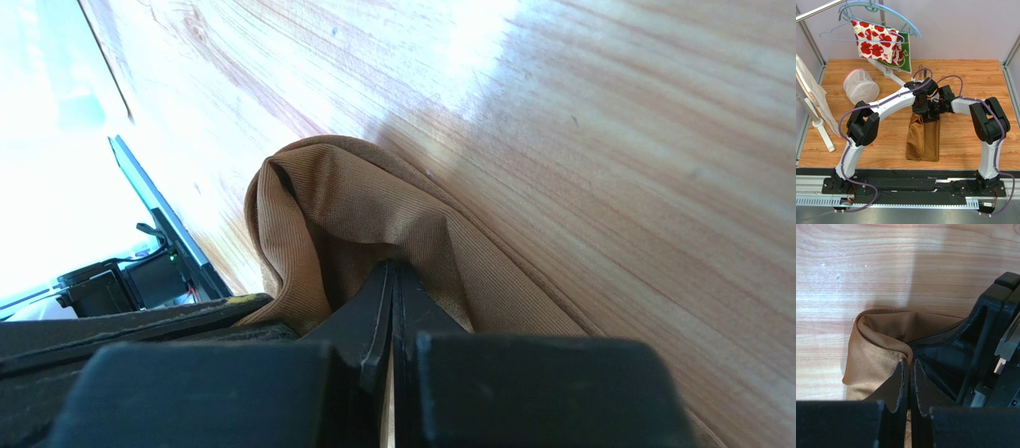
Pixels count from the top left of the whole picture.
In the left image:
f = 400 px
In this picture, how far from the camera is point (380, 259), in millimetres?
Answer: approx. 140 mm
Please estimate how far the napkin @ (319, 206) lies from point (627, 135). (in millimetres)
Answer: approx. 93 mm
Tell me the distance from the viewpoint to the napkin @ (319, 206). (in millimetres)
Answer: approx. 137 mm
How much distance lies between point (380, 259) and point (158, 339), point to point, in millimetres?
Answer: approx. 72 mm
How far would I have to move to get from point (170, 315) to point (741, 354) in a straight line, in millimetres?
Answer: approx. 122 mm
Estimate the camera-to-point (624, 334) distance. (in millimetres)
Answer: approx. 96 mm
